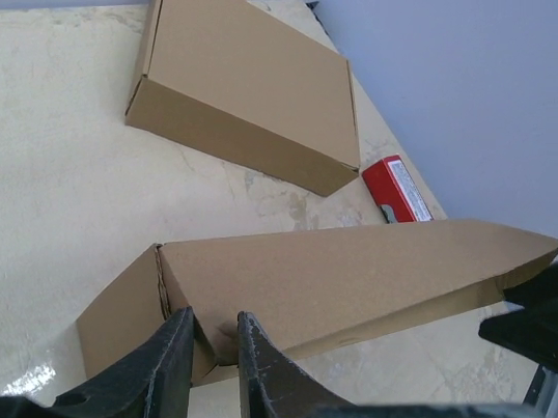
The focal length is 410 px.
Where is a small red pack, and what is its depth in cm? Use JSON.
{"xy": [390, 184], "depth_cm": 53.4}
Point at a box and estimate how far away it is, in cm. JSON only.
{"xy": [233, 85], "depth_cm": 41.1}
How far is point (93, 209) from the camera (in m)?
0.36
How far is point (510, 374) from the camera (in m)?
0.58
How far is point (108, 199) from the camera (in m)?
0.37
